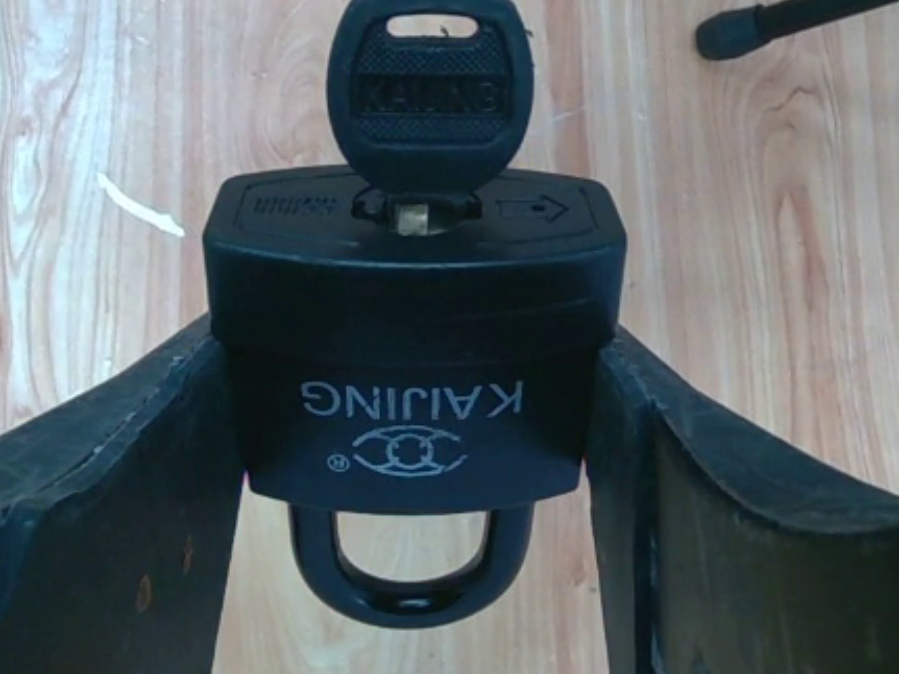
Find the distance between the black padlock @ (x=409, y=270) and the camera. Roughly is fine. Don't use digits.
one hundred twelve millimetres
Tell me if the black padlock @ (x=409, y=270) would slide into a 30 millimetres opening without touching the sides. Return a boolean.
false
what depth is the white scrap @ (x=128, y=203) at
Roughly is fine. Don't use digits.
two hundred ninety-nine millimetres
